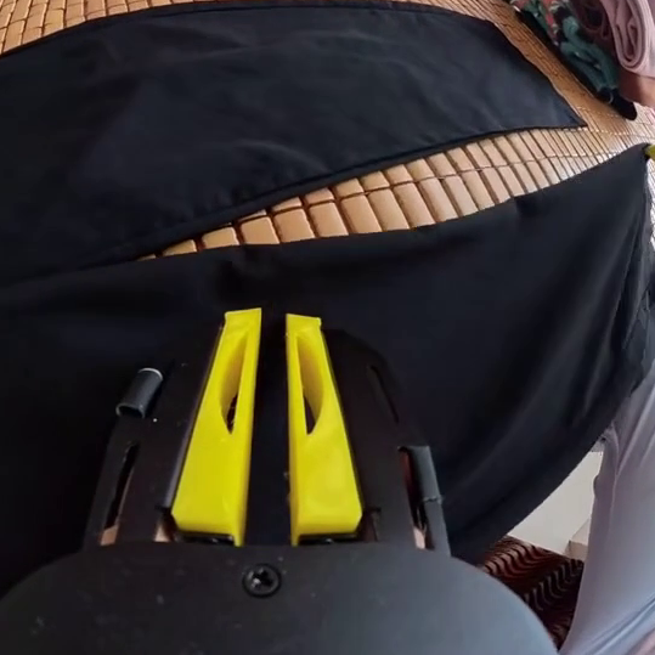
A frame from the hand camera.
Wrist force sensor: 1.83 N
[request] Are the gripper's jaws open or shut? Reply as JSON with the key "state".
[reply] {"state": "open"}
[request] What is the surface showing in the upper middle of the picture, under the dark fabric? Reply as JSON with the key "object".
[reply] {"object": "tan mat made of small tiles"}
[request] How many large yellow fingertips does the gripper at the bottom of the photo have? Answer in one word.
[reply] Two
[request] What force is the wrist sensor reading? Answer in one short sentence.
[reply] The wrist force sensor reads 1.83 N.
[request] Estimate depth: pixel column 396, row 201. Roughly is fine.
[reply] 0.25 m
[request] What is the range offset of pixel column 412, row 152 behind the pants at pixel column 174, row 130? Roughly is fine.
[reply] 0.06 m
